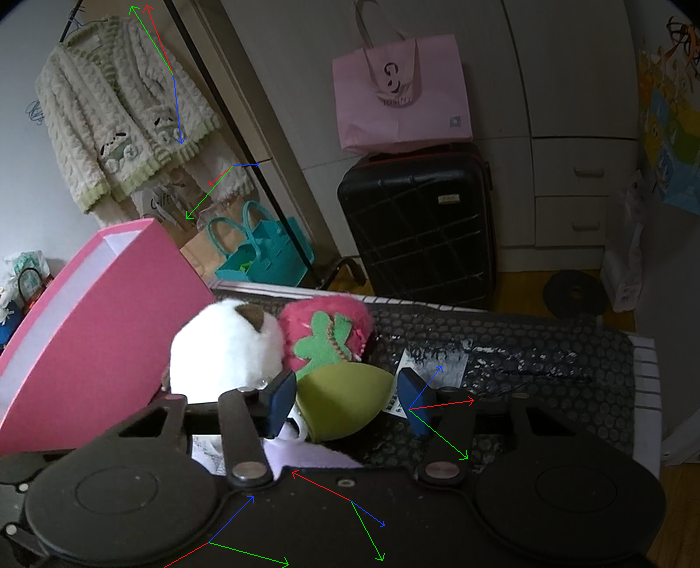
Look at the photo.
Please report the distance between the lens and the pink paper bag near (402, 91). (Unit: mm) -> Around 606 mm
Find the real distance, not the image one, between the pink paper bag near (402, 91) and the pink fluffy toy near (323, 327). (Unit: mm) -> Around 653 mm
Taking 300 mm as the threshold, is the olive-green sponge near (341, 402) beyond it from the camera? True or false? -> False
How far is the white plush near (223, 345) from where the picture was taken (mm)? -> Around 163 mm
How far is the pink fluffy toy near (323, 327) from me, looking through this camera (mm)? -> Around 189 mm
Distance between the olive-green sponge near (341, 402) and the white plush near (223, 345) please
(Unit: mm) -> Around 68 mm
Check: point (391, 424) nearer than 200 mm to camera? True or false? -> True
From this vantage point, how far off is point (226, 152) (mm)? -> Around 1085 mm
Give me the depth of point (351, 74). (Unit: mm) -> Around 638 mm
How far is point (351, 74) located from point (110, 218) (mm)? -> Around 830 mm
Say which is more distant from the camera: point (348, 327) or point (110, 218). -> Point (110, 218)
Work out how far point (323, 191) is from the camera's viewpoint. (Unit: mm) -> Around 1019 mm
